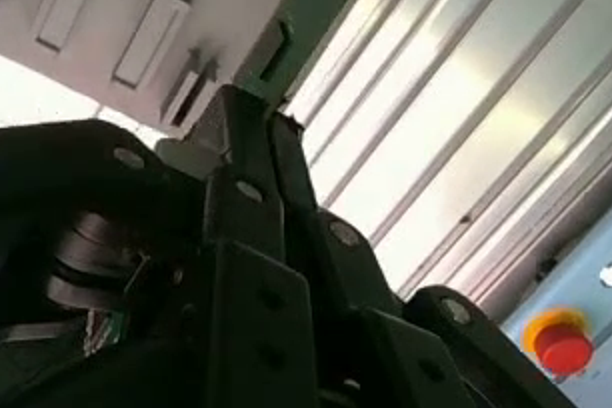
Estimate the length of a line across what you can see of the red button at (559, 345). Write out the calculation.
Physical size ≈ 3.1 cm
Endpoints: (543, 329), (582, 368)
Apparent size = √((582 - 543)² + (368 - 329)²) = 55 px
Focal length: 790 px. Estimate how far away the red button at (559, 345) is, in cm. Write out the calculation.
Distance from the camera = focal length · physical size / apparent size = 790 · 3.1 / 55 = 44.5 cm
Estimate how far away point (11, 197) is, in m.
0.094
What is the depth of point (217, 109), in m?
0.154
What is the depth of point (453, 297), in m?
0.124
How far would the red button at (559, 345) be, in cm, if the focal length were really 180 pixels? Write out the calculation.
Distance from the camera = focal length · physical size / apparent size = 180 · 3.1 / 55 = 10.1 cm
